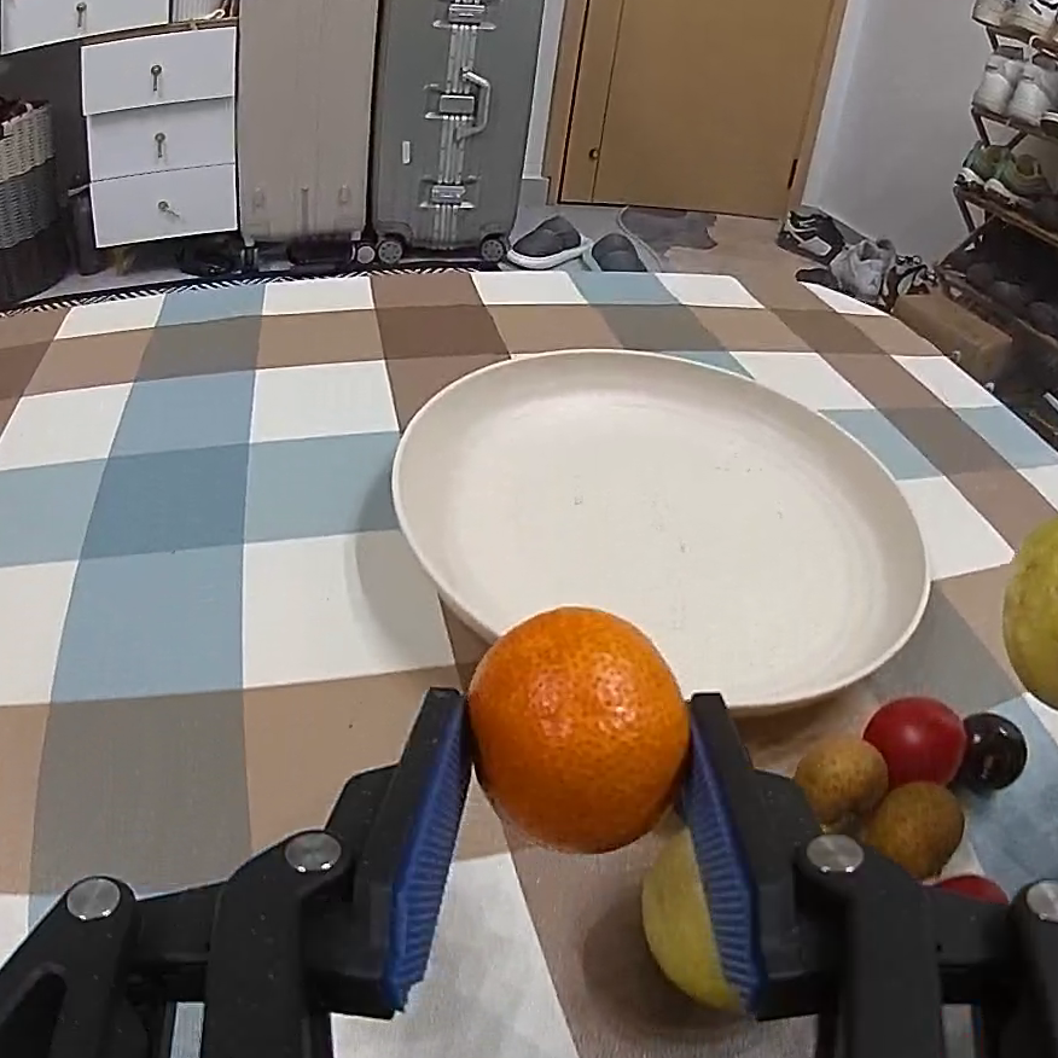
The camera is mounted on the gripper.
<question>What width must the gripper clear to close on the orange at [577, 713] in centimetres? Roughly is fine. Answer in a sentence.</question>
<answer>The real width of the orange at [577, 713] is roughly 3 cm.</answer>
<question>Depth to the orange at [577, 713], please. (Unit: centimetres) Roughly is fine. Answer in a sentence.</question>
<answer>Along the camera's viewing axis, the orange at [577, 713] is 10 cm out.</answer>
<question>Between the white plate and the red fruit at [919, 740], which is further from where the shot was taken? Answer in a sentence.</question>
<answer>Between the red fruit at [919, 740] and the white plate, the more distant from the lens is the white plate.</answer>
